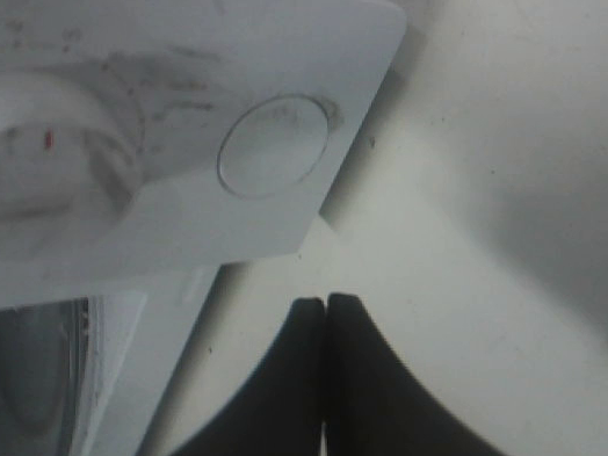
the smaller round button at pixel column 273, row 144 width across (centimeters):
3.4
closer one (the large knob at pixel column 20, row 176, the smaller round button at pixel column 273, row 144):
large knob
